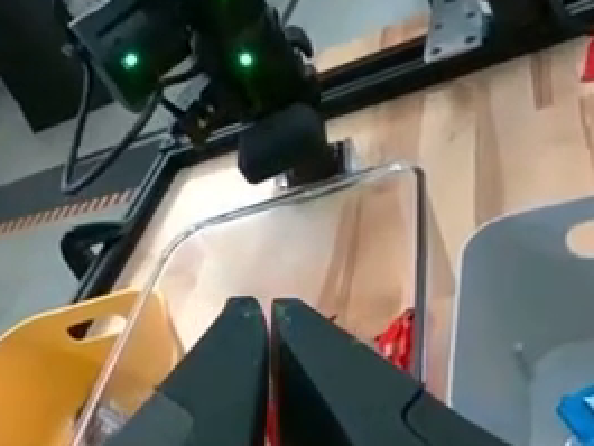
i need the depth for the spot at pixel (x=366, y=287)
Roughly is fine.
0.48 meters
What's the depth of the spot at pixel (x=359, y=25) in this frame? Roughly is fine.
3.42 meters
quick q: the spot at pixel (x=274, y=164) under 1.1 meters from the cam? (yes/no)
yes
